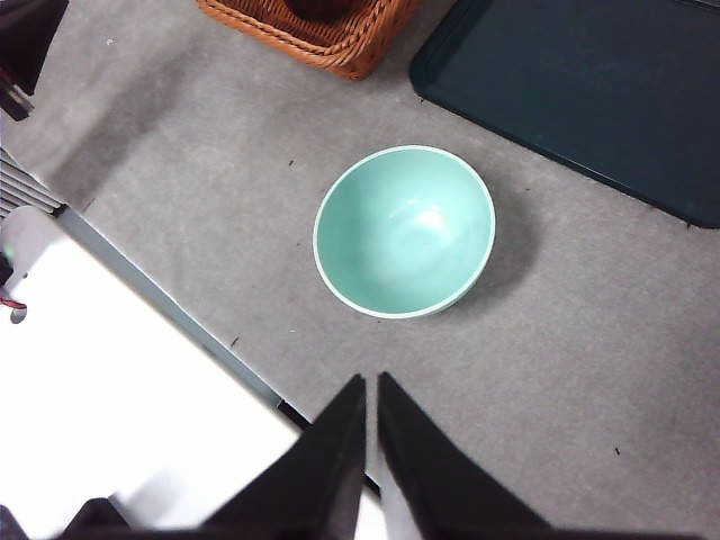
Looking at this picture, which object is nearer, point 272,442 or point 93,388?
point 272,442

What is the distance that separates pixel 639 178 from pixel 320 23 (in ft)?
1.01

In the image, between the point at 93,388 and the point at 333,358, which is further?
the point at 93,388

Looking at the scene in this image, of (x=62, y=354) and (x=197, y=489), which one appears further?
(x=62, y=354)

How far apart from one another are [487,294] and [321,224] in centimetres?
12.5

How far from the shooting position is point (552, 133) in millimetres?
370

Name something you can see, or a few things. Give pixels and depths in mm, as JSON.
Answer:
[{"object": "green bowl", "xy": [404, 228], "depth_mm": 379}, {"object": "flat dark tray", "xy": [585, 84], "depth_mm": 375}]

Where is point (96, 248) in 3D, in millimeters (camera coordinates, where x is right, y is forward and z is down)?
(-253, 474, -19)

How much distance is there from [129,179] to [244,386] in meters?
0.24

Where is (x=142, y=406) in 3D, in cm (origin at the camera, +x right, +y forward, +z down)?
(-17.8, 40.1, 10.9)

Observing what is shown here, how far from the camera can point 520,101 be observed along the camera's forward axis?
1.268 ft

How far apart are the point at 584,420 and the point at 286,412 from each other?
0.662ft

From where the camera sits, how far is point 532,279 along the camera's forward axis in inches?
13.60

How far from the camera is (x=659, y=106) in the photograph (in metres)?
0.35

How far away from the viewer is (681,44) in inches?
14.26

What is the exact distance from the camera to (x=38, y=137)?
1.781 feet

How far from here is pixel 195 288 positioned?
0.42 m

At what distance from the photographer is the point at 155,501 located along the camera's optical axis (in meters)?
0.37
